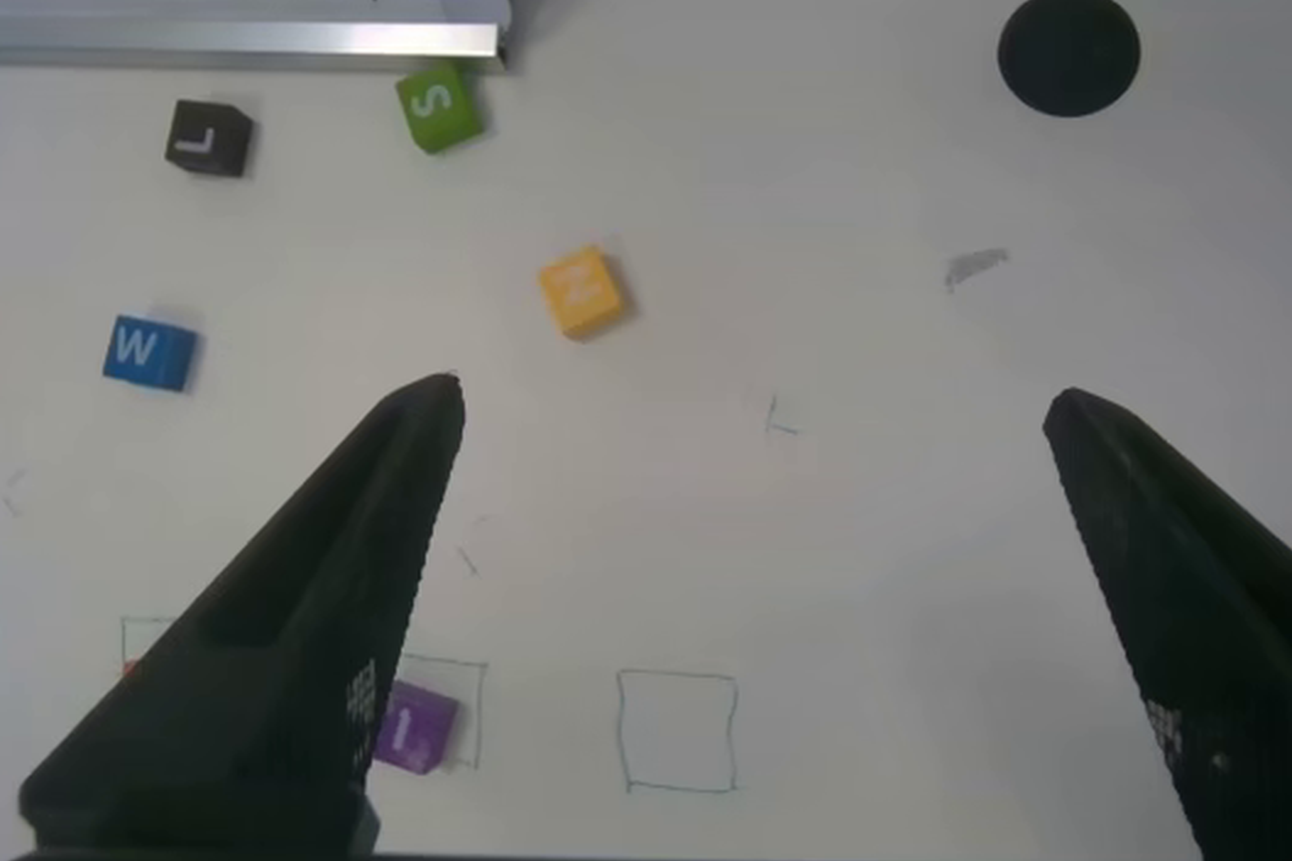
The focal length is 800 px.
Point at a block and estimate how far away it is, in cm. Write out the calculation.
Location: (204, 150)
Edge pixels: (202, 172), (217, 102)
Size in pixels = √((217 − 202)² + (172 − 102)²) = 72 px
Actual size ≈ 3.3 cm
Depth = focal length × actual size / size in pixels = 800 × 3.3 / 72 = 36.7 cm
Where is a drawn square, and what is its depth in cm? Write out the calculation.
Location: (679, 705)
Edge pixels: (674, 788), (678, 673)
Size in pixels = √((678 − 674)² + (788 − 673)²) = 115 px
Actual size ≈ 4.7 cm
Depth = focal length × actual size / size in pixels = 800 × 4.7 / 115 = 32.7 cm
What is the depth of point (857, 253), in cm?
34.4
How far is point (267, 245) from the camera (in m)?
0.372
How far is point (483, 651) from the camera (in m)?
0.344
